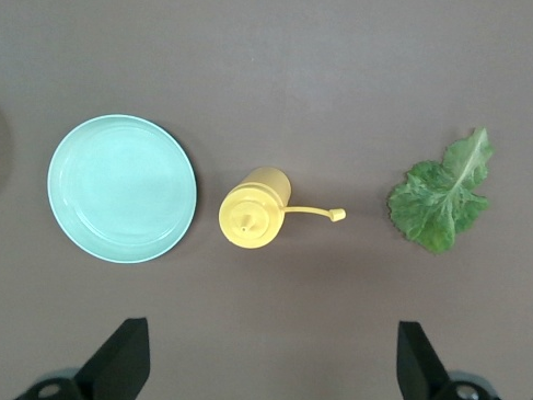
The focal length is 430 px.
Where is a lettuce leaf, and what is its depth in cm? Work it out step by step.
Location: (436, 205)
Endpoints: (405, 236), (489, 142)
Size in the image = sqrt((489 - 405)^2 + (236 - 142)^2) = 126 px
True size ≈ 16.6 cm
Depth = focal length * true size / size in the image = 430 * 16.6 / 126 = 56.7 cm
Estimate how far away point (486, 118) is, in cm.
55.5
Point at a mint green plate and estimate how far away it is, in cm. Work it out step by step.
Location: (122, 181)
Endpoints: (48, 189), (195, 189)
Size in the image = 195 - 48 = 147 px
True size ≈ 19.4 cm
Depth = focal length * true size / size in the image = 430 * 19.4 / 147 = 56.7 cm
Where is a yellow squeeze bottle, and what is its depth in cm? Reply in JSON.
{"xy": [251, 216], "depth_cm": 40.2}
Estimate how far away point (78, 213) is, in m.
0.57
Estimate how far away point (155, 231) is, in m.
0.58
